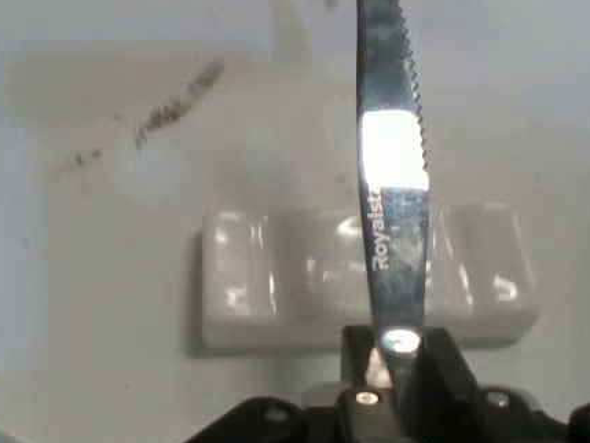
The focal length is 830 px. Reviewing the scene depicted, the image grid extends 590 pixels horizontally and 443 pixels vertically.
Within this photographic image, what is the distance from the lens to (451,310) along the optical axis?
261 millimetres

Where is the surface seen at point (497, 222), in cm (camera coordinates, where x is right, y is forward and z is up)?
(6.7, 28.1, 0.0)

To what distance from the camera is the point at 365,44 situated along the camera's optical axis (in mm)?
194

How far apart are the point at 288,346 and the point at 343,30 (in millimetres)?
130

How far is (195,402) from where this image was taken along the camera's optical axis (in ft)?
0.85

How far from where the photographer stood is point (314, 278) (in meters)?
0.26

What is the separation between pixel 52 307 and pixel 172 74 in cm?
9.9

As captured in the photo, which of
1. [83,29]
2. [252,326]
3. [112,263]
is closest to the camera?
[252,326]

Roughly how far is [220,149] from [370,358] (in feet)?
0.48

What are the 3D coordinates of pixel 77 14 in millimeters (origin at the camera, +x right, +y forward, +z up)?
(-83, 318, 80)

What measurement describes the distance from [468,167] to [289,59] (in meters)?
0.08

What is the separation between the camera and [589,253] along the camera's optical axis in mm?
295

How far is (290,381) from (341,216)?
0.06 m

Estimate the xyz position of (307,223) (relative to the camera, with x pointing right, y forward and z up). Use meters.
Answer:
(0.004, 0.272, -0.001)

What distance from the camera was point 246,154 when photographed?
11.77 inches

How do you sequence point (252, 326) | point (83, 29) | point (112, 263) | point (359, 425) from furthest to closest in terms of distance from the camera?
1. point (83, 29)
2. point (112, 263)
3. point (252, 326)
4. point (359, 425)

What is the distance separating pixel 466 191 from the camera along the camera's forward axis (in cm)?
30.0

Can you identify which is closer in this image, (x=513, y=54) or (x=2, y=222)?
(x=2, y=222)

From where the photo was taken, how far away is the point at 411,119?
0.620 ft

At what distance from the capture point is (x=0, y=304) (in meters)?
0.27

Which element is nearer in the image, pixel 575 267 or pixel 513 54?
pixel 575 267
